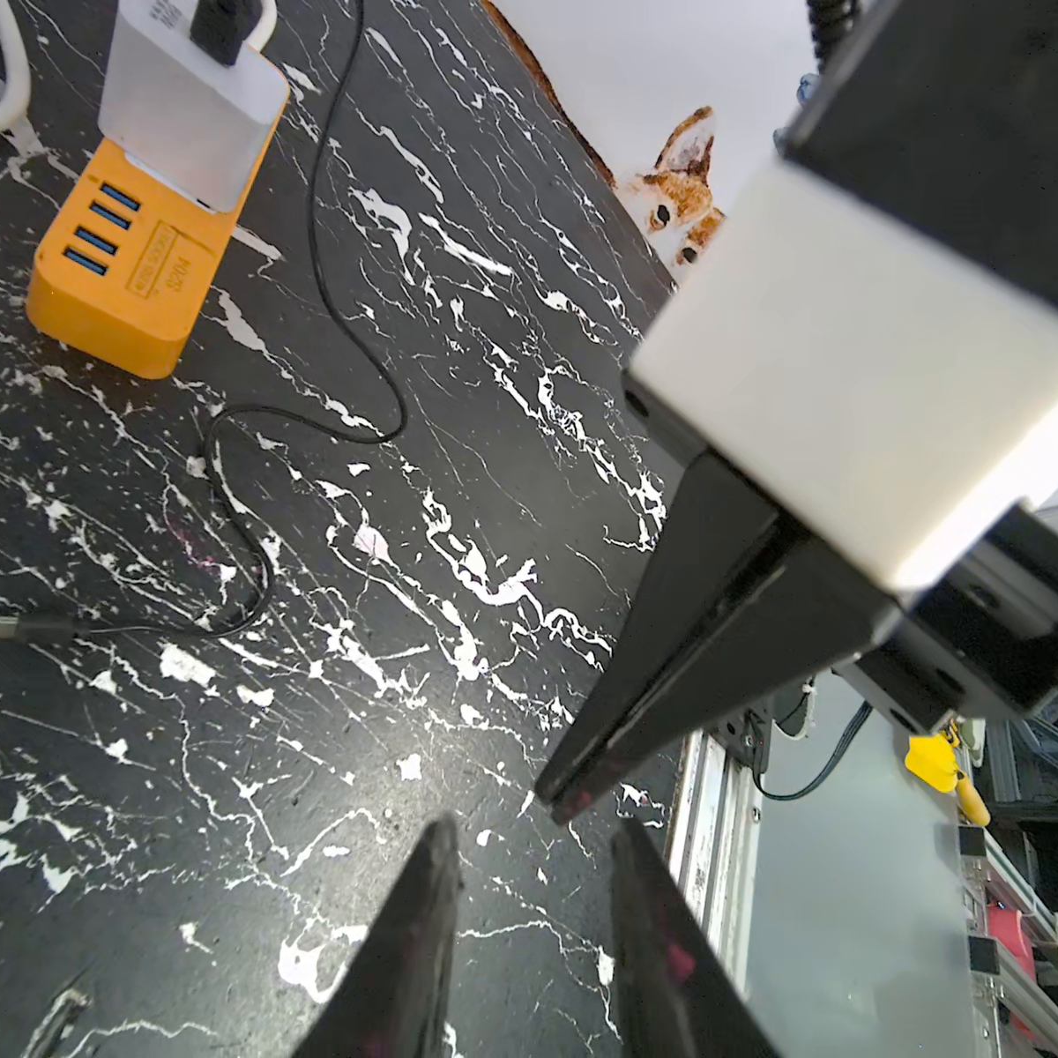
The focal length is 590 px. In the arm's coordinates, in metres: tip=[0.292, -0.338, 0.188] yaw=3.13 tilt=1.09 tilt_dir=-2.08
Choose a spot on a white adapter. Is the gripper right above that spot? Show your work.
White adapter: pixel (189, 99)
Going straight down, the gripper lands at: (218, 825)
Gap right in the picture ≈ -0.075 m
Gap up in the picture ≈ 0.217 m
Picture right, in the arm's axes = (cos(yaw), sin(yaw)) = (cos(3.13), sin(3.13)) = (-1.000, 0.012)
Picture up, in the arm's axes = (-sin(yaw), cos(yaw)) = (-0.012, -1.000)
Move = gap right × picture right + gap up × picture up = -0.075 × (-1.000, 0.012) + 0.217 × (-0.012, -1.000) = (0.072, -0.218) m
Goal = tip + move = (0.292, -0.338) + (0.072, -0.218) = (0.364, -0.556) m
Length of the move = √(0.072² + (-0.218)²) = 0.230 m
Lined up (within 0.02 m)? 0.230 ≥ 0.02, so no
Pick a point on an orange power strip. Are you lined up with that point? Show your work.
Orange power strip: pixel (115, 275)
Going straight down, the gripper lands at: (218, 825)
Gap right in the picture ≈ -0.078 m
Gap up in the picture ≈ 0.169 m
Picture right, in the arm's axes = (cos(yaw), sin(yaw)) = (cos(3.13), sin(3.13)) = (-1.000, 0.012)
Picture up, in the arm's axes = (-sin(yaw), cos(yaw)) = (-0.012, -1.000)
Move = gap right × picture right + gap up × picture up = -0.078 × (-1.000, 0.012) + 0.169 × (-0.012, -1.000) = (0.076, -0.170) m
Goal = tip + move = (0.292, -0.338) + (0.076, -0.170) = (0.368, -0.508) m
Length of the move = √(0.076² + (-0.170)²) = 0.186 m
Lined up (within 0.02 m)? 0.186 ≥ 0.02, so no
